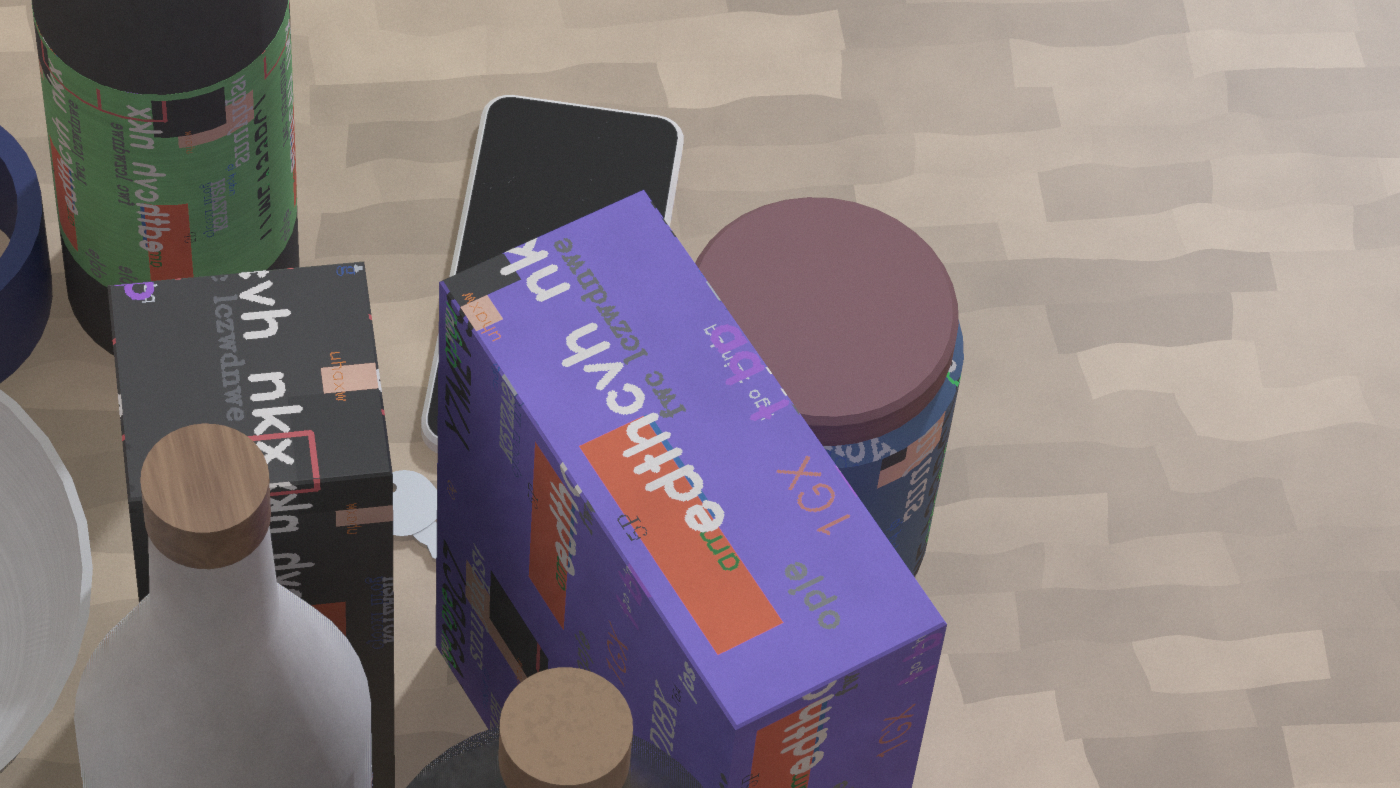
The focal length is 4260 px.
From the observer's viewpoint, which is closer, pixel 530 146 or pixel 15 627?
pixel 15 627

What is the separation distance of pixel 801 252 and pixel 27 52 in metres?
0.322

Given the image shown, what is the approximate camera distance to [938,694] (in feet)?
4.338

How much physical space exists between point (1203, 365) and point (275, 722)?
1.442 feet

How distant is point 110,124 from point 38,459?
0.107 metres

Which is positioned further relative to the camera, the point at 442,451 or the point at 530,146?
the point at 530,146

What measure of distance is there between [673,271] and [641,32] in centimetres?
31.2

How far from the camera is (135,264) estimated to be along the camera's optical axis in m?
1.319

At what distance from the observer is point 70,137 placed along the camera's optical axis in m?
1.280

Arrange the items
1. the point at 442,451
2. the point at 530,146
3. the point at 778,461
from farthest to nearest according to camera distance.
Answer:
the point at 530,146
the point at 442,451
the point at 778,461

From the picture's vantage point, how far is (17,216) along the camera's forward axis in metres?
1.341

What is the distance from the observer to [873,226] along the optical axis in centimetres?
126.1

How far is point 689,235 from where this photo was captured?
141.0 cm

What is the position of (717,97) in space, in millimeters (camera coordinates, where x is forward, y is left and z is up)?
(1441, -6, 100)

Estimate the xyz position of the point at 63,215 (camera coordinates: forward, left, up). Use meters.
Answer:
(1.330, 0.199, 0.056)

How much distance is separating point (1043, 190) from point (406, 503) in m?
0.247

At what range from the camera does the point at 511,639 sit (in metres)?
1.238

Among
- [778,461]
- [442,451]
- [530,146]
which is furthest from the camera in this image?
[530,146]

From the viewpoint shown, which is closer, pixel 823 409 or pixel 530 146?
pixel 823 409

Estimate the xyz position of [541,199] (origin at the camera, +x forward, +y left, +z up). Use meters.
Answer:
(1.404, 0.052, 0.064)

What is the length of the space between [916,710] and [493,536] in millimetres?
144

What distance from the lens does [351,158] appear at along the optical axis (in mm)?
1419

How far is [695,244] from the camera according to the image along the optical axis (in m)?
1.408
